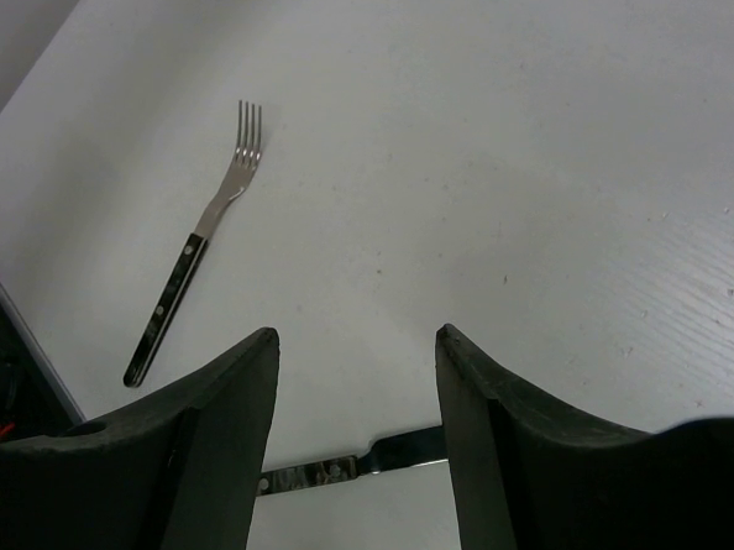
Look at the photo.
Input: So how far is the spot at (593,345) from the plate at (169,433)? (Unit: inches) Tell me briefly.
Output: I can't answer that: there isn't a plate in the photo.
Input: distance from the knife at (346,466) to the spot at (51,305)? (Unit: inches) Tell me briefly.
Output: I'd say 11.6 inches.
